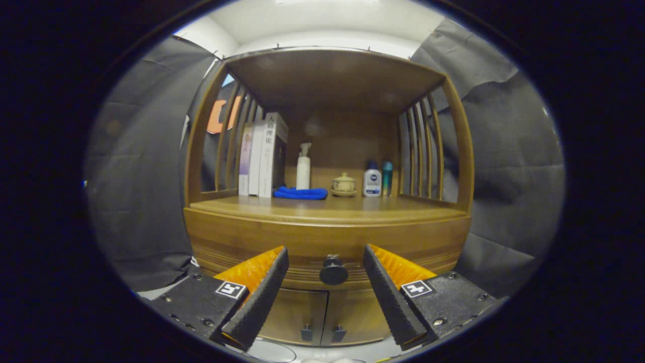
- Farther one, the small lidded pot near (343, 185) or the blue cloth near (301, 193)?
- The small lidded pot.
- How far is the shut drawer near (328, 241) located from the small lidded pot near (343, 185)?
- Roughly 0.301m.
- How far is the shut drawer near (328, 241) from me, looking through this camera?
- Roughly 0.213m.
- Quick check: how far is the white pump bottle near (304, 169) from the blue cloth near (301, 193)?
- Roughly 0.123m.
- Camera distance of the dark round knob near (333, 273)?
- Roughly 0.170m.
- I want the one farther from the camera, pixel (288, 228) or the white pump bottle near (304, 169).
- The white pump bottle near (304, 169).
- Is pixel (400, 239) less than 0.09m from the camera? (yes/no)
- No.
